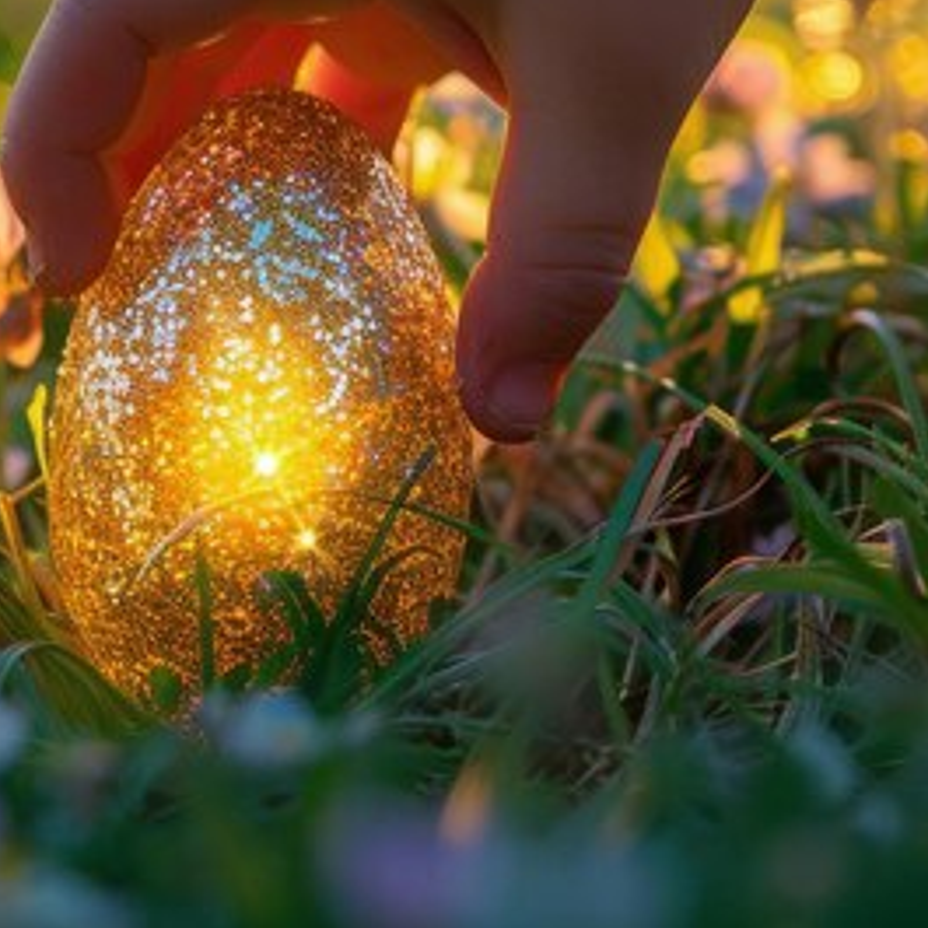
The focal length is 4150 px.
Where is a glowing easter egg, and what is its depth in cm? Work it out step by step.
Pixel: (253, 397)
Opposite edges: (190, 684), (323, 103)
Size in the image = √((323 − 190)² + (684 − 103)²) = 596 px
Real size ≈ 5.7 cm
Depth = focal length × real size / size in the image = 4150 × 5.7 / 596 = 39.7 cm
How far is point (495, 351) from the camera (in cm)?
39.4
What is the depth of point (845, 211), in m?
0.48
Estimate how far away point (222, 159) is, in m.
0.40
